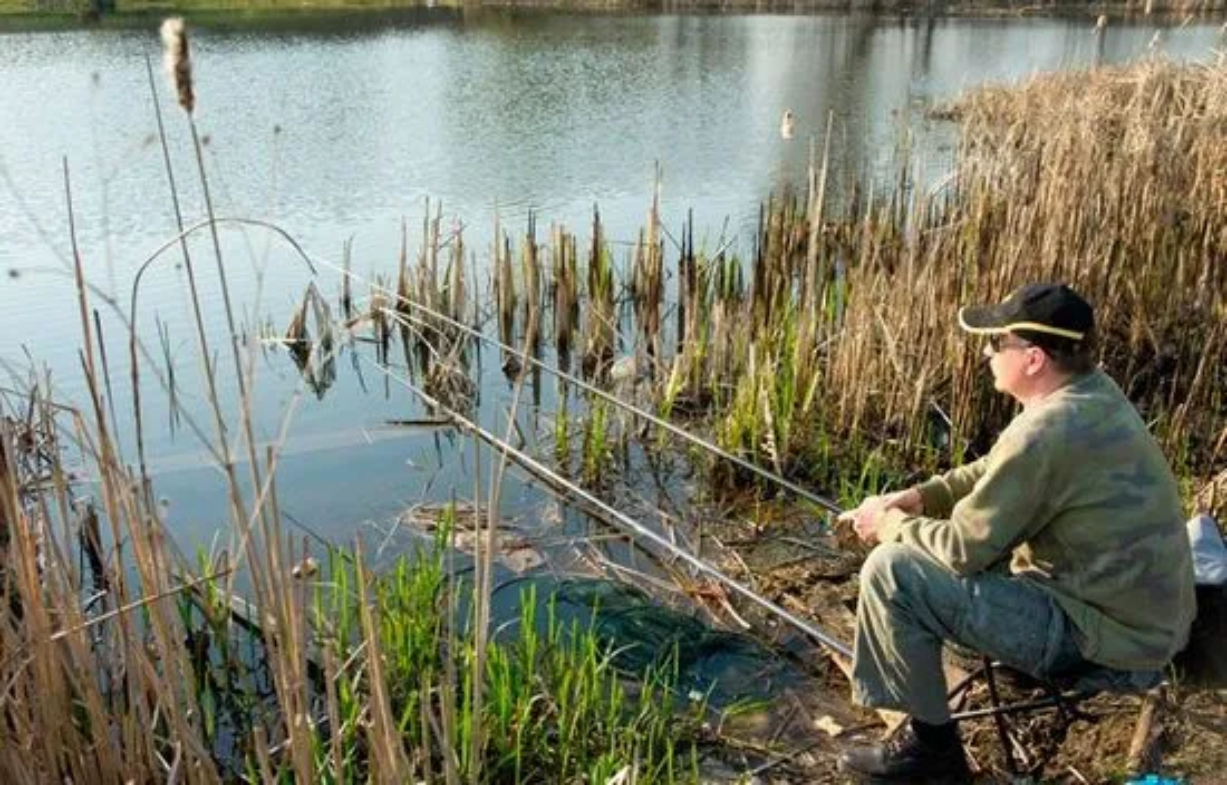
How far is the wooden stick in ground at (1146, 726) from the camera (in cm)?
290.2
